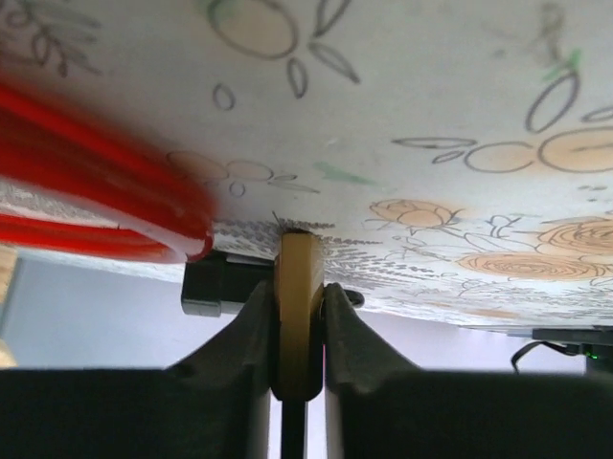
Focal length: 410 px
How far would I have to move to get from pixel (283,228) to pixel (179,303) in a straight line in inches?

roughly 22 in

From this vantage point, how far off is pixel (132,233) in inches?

roughly 6 in

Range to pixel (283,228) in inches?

roughly 5 in

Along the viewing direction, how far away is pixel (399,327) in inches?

roughly 24 in

